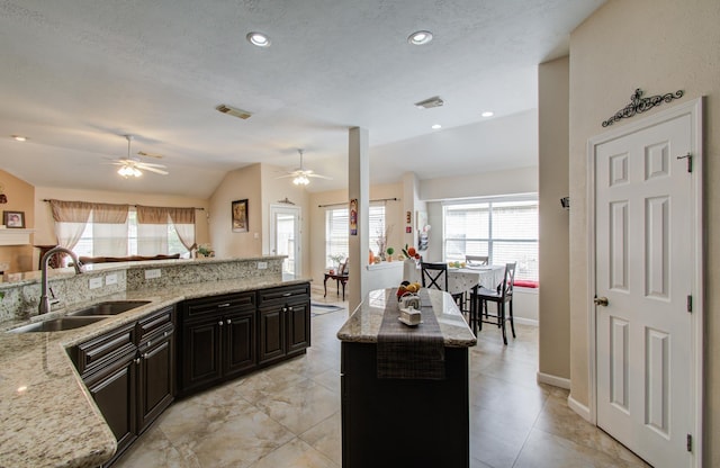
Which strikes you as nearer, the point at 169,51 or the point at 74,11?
the point at 74,11

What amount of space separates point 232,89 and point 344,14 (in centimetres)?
165

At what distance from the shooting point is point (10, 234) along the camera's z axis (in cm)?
570

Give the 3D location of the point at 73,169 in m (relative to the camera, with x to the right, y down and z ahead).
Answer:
(-5.62, -1.27, 6.21)

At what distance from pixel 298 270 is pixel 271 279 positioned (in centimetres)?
427

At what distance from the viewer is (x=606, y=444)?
2.14 m

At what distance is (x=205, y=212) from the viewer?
859 cm

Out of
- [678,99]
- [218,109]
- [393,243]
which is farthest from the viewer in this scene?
[393,243]

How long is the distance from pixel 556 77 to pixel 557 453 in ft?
9.90

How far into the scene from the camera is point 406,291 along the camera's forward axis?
89.9 inches

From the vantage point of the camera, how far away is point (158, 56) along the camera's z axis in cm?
270

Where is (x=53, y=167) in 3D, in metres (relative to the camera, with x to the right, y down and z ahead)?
(-5.81, -1.27, 6.00)

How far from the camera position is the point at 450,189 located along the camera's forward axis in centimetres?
603

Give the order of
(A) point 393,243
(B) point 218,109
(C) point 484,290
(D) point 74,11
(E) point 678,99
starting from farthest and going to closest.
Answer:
(A) point 393,243 → (C) point 484,290 → (B) point 218,109 → (D) point 74,11 → (E) point 678,99

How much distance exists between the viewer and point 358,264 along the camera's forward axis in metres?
4.53

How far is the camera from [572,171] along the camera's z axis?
257 cm

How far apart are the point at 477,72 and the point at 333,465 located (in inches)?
135

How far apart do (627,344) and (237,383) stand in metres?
3.20

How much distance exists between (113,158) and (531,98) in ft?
24.1

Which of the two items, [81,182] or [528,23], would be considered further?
[81,182]

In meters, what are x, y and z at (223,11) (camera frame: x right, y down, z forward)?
(-0.94, -1.53, 2.17)

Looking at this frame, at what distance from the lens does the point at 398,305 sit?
7.25 ft
